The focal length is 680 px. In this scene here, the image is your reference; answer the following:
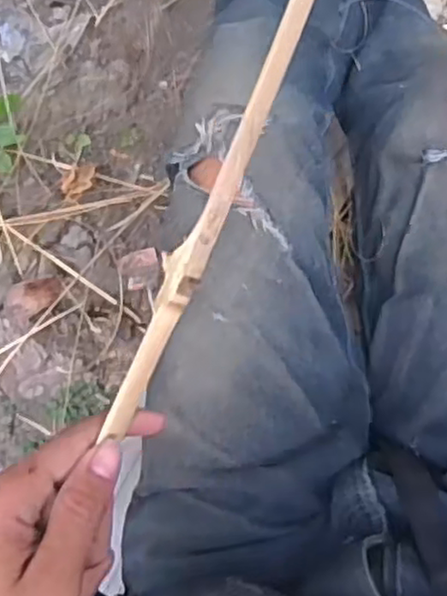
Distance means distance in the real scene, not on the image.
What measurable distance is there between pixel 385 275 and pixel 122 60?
44.5 centimetres

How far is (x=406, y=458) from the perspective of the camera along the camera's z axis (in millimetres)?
472

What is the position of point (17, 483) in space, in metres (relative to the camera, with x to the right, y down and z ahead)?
(-0.092, 0.082, 0.329)

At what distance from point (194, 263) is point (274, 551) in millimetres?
202

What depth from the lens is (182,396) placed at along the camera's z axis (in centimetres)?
48.4

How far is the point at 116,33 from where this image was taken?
0.818 meters

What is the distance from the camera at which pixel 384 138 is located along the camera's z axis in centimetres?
55.7

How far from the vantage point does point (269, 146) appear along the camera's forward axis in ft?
1.653

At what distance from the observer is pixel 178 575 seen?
0.452 metres

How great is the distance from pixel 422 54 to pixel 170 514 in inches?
16.65

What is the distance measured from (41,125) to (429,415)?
55.0cm

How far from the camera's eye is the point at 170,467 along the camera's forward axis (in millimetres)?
468

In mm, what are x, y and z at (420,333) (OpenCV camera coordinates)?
(151, 25, 515)

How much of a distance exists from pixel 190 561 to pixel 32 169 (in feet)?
1.663

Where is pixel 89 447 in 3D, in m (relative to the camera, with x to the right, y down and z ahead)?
(-0.062, 0.069, 0.341)

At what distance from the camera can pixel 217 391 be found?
18.79 inches

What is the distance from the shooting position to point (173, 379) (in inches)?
19.30
